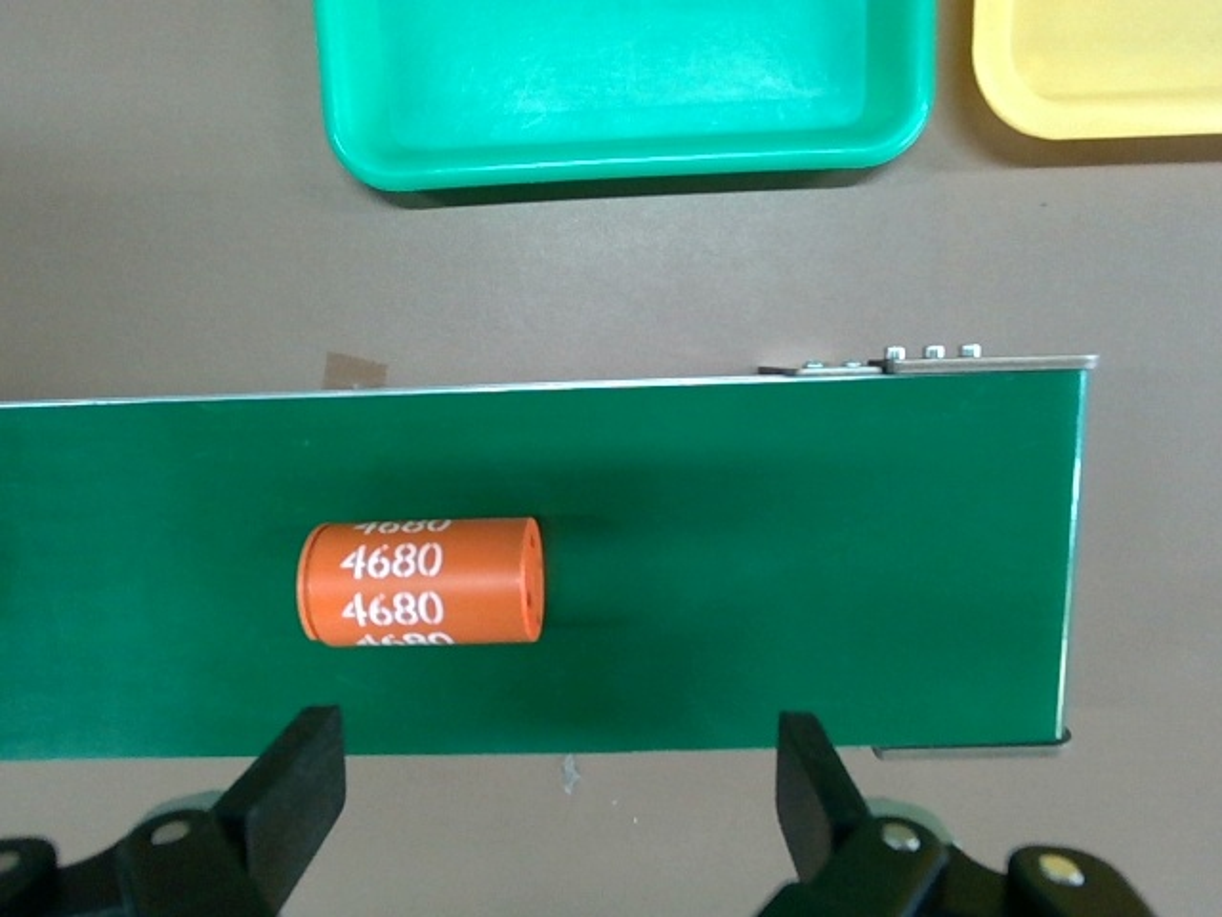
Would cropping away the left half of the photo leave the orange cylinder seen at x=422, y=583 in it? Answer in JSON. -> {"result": "no"}
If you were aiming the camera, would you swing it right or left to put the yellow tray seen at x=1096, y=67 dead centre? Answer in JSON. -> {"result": "right"}
